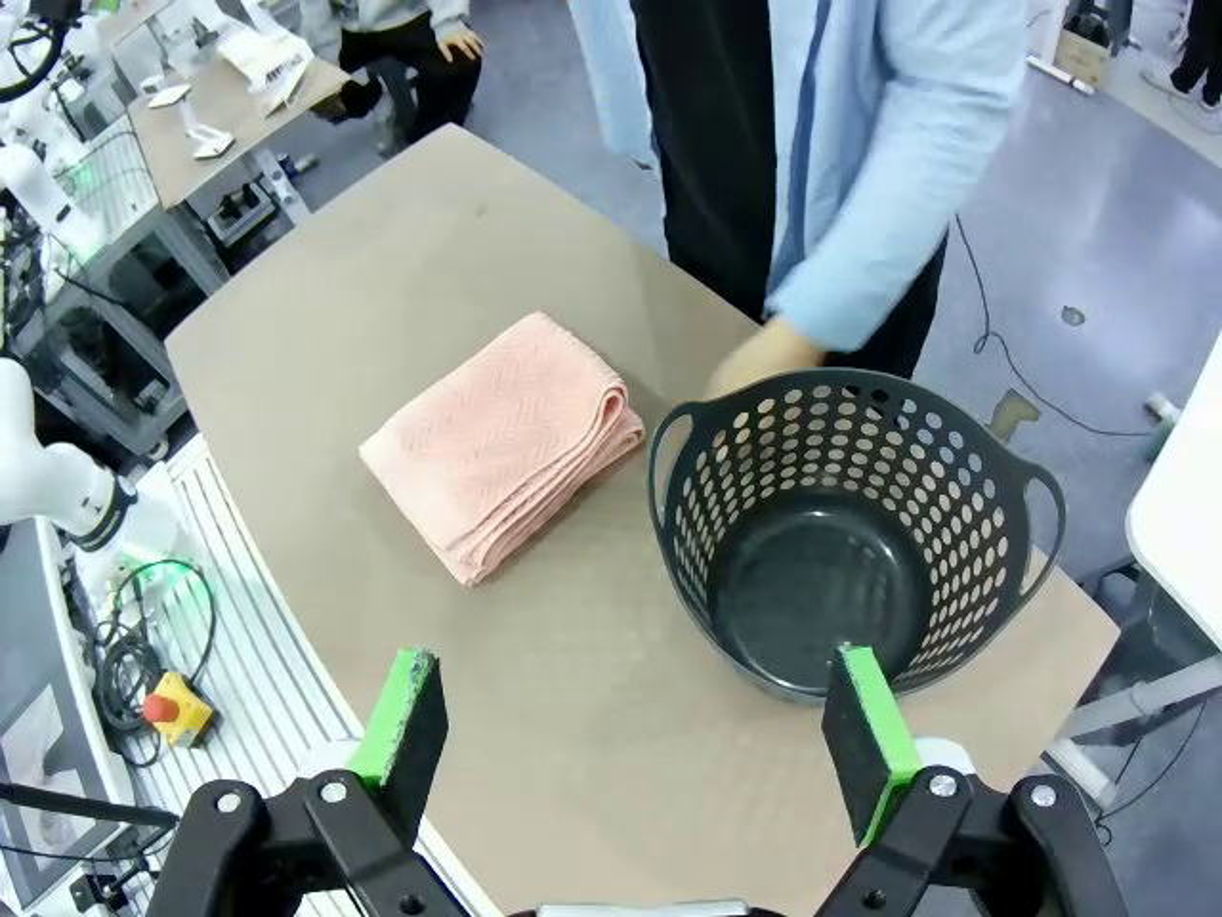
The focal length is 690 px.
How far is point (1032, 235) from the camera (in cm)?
185.9
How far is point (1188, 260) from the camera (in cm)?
173.3
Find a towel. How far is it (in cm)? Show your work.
Pixel: (499, 442)
Opposite edges: (410, 521), (600, 358)
Size in pixels = sqrt((600 - 410)**2 + (521 - 358)**2) = 250 px
Real size ~ 24.2 cm
Distance = focal length * real size / size in pixels = 690 * 24.2 / 250 = 66.8 cm
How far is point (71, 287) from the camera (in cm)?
142.7
